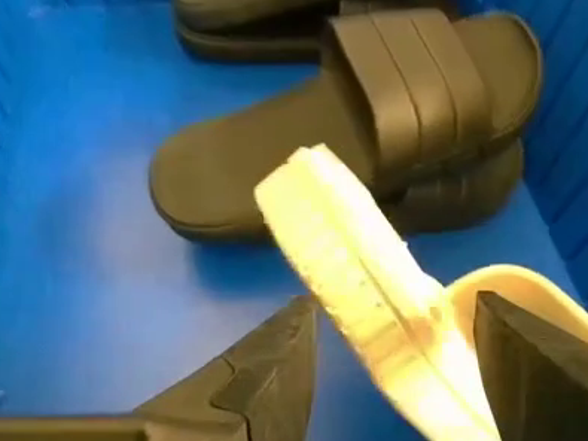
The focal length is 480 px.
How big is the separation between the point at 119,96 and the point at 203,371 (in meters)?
0.386

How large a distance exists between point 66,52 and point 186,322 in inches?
10.70

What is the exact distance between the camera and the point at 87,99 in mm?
413

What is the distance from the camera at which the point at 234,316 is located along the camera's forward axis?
1.036 ft

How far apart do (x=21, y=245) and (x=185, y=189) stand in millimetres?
131

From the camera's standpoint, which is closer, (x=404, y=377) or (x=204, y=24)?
(x=404, y=377)

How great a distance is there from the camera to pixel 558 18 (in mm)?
307

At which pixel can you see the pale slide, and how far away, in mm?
(383, 312), 132 mm

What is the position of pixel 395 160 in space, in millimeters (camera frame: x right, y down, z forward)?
(56, -33, 263)

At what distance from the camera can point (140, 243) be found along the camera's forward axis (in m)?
0.344

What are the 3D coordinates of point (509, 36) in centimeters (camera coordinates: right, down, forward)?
(13.9, -11.8, 29.7)

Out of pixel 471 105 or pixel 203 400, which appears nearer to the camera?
pixel 203 400

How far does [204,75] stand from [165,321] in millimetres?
220

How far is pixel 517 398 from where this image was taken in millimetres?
78

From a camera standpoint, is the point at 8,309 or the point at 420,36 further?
the point at 8,309

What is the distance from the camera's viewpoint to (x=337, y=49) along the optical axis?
0.286 metres

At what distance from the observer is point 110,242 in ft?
1.131

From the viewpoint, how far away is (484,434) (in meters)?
0.128
